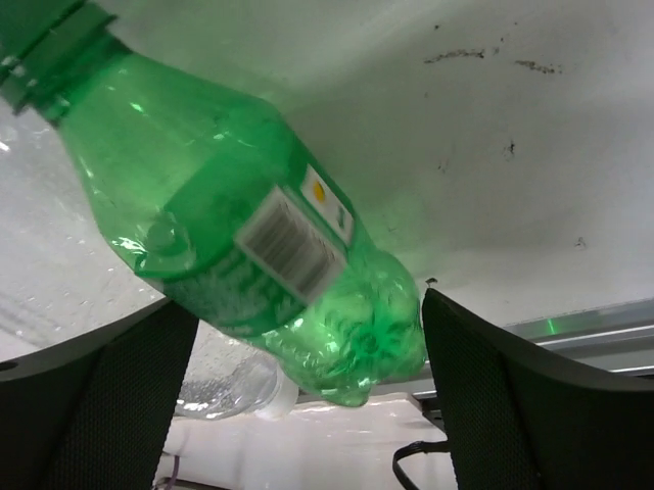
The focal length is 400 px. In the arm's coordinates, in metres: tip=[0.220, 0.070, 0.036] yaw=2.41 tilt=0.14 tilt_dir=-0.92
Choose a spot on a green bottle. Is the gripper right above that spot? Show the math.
Green bottle: at (245, 235)
Going straight down, the gripper lands at: (310, 295)
Offset right in the image ~ -0.010 m
Offset up in the image ~ 0.056 m
Image right, in the arm's axes = (cos(yaw), sin(yaw)) = (cos(2.41), sin(2.41)) = (-0.744, 0.668)
Image up, in the arm's axes = (-sin(yaw), cos(yaw)) = (-0.668, -0.744)
Move = offset right * image right + offset up * image up = -0.010 * (-0.744, 0.668) + 0.056 * (-0.668, -0.744) = (-0.030, -0.048) m
Goal = tip + move = (0.220, 0.070) + (-0.030, -0.048) = (0.190, 0.022) m
Length of the move = sqrt((-0.030)**2 + (-0.048)**2) = 0.057 m
Lined up (within 0.02 m)? 0.057 >= 0.02, so no
